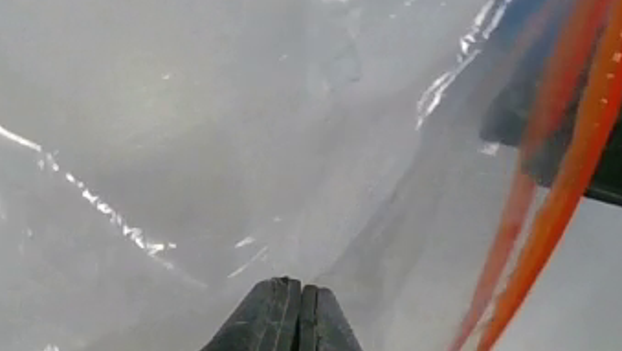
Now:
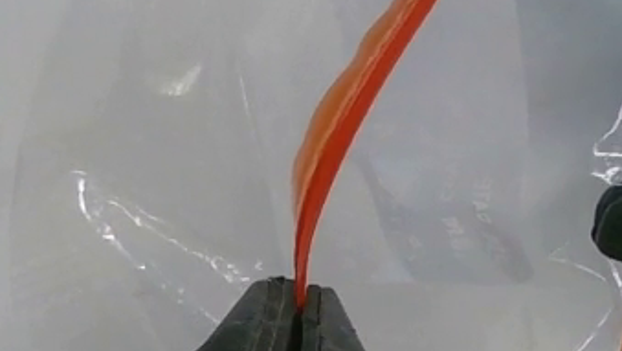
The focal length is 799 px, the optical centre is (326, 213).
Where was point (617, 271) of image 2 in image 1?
[404, 187]
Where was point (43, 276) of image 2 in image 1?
out of view
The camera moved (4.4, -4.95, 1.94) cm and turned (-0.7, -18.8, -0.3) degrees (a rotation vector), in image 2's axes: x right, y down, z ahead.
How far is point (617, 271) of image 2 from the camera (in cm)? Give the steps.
In image 1: (404, 187)
Lens distortion: small
Corrected for the turn = (404, 187) rotated by (0.7, 18.8, 0.3) degrees = (688, 175)
Shift in y = 175 - 271 = -96 px
Pixels from centre = 175 - 213 = -38 px
Depth = (focal length × move down - pixels from centre × move ahead) / shift = (799 × (-4.95) - (-38) × 1.94) / (-96) = (-3955.05 - (-73.72)) / (-96) = -3881.33 / (-96) = 40.4 cm
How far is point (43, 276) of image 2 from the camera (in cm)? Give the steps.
In image 1: out of view, so can't triangulate
Depth ≈ 31.3 cm
